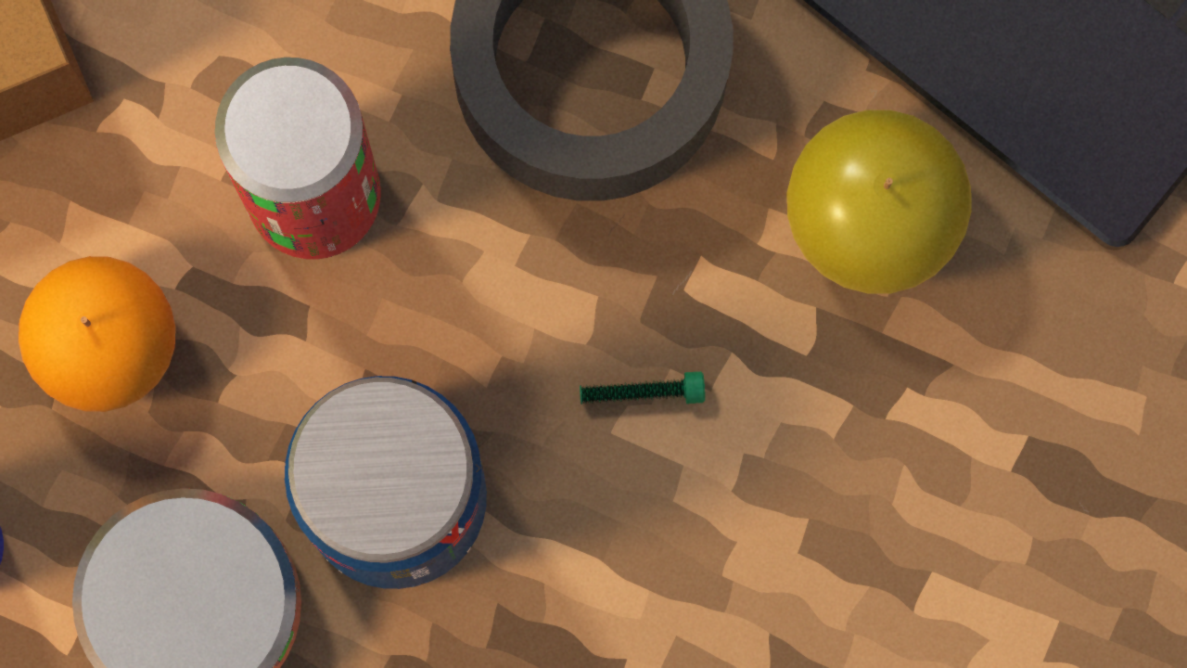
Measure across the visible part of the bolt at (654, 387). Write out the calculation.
True size ≈ 4.9 cm
Edge pixels: (579, 388), (704, 387)
Size in pixels = √((704 − 579)² + (388 − 387)²) = 125 px
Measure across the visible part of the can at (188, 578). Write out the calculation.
True size ≈ 8.4 cm
Edge pixels: (75, 578), (297, 578)
Size in pixels = 297 − 75 = 222 px
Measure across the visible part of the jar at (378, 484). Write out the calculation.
True size ≈ 7.2 cm
Edge pixels: (293, 513), (479, 452)
Size in pixels = √((479 − 293)² + (513 − 452)²) = 196 px
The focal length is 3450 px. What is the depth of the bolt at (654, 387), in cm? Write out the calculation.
Depth = focal length × true size ÷ size in pixels = 3450 × 4.9 ÷ 125 = 135.2 cm
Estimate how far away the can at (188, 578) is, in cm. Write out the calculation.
Depth = focal length × true size ÷ size in pixels = 3450 × 8.4 ÷ 222 = 130.5 cm
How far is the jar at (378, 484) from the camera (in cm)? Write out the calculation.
Depth = focal length × true size ÷ size in pixels = 3450 × 7.2 ÷ 196 = 126.7 cm
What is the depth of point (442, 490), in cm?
123.3
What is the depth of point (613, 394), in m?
1.35
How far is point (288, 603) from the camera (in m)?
1.31
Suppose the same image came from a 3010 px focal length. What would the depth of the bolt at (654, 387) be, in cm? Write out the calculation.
Depth = focal length × true size ÷ size in pixels = 3010 × 4.9 ÷ 125 = 118.0 cm
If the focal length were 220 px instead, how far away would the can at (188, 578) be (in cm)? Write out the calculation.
Depth = focal length × true size ÷ size in pixels = 220 × 8.4 ÷ 222 = 8.3 cm
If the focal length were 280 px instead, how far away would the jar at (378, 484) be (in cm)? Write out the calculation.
Depth = focal length × true size ÷ size in pixels = 280 × 7.2 ÷ 196 = 10.3 cm
